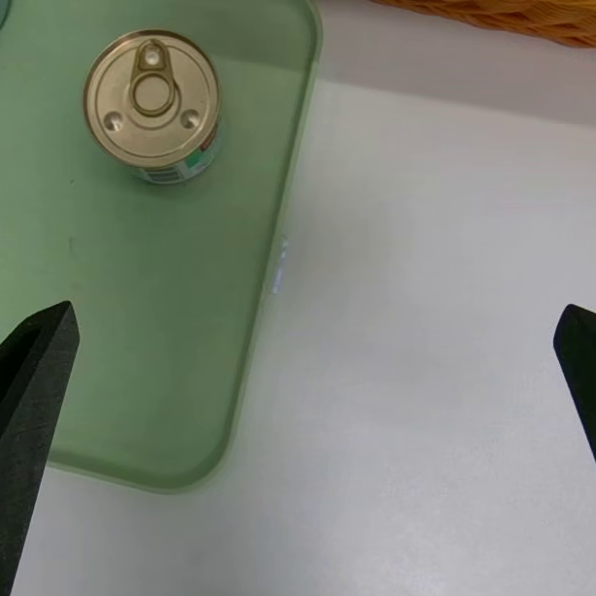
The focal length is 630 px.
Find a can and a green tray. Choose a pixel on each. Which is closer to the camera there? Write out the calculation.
Can: at (152, 85), depth ~ 29.7 cm
Green tray: at (53, 231), depth ~ 33.6 cm
Comparison: 29.7 < 33.6
Closer to the camera: can
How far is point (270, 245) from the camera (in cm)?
32.6
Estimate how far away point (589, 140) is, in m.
0.318
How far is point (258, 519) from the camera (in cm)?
32.2
